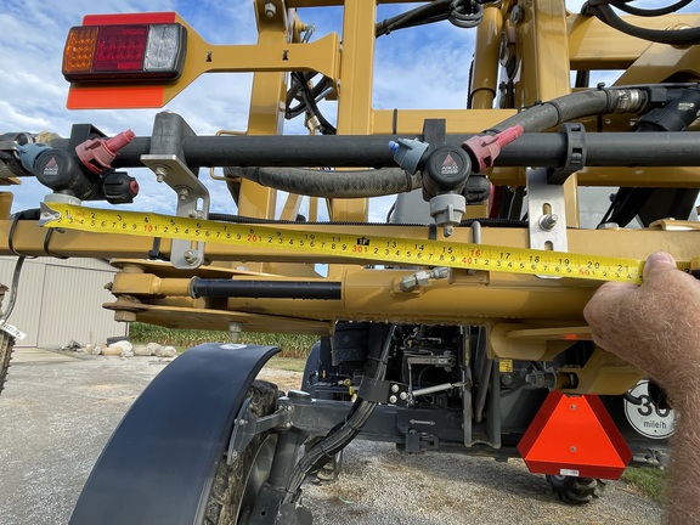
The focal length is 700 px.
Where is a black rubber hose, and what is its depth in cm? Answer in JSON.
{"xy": [331, 180], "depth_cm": 71.2}
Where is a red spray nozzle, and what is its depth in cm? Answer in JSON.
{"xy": [490, 146], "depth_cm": 61.5}
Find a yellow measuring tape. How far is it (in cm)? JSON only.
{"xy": [346, 242], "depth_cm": 67.2}
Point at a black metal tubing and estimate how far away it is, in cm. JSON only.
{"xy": [265, 289], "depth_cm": 78.9}
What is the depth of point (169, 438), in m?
0.867
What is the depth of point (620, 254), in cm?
67.5
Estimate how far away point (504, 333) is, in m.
0.798
